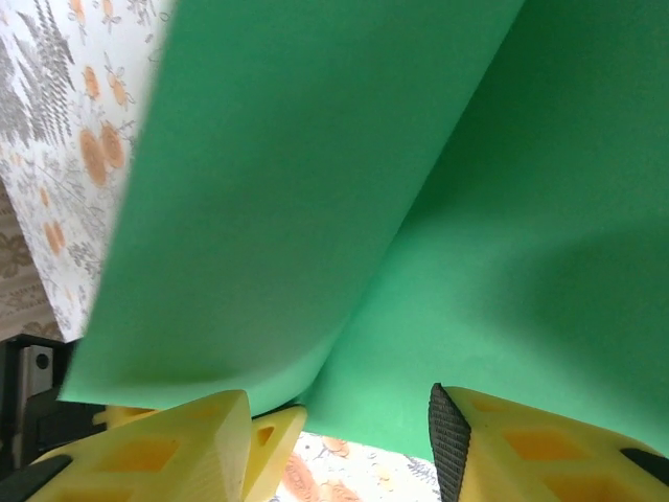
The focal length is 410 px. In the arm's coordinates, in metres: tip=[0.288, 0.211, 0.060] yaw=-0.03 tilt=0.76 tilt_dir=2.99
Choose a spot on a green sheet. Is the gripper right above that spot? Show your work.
Green sheet: pixel (518, 287)
Spot straight below the gripper: (448, 323)
Gap right in the picture ≈ 0.019 m
Gap up in the picture ≈ 0.019 m
Picture right, in the arm's axes = (cos(yaw), sin(yaw)) = (cos(-0.03), sin(-0.03)) = (1.000, -0.030)
Picture up, in the arm's axes = (-sin(yaw), cos(yaw)) = (0.030, 1.000)
Move = gap right × picture right + gap up × picture up = 0.019 × (1.000, -0.030) + 0.019 × (0.030, 1.000) = (0.020, 0.018) m
New position = tip + move = (0.288, 0.211) + (0.020, 0.018) = (0.308, 0.229) m
Length of the move = √(0.020² + 0.018²) = 0.027 m
Lined up (within 0.02 m)? 0.027 ≥ 0.02, so no
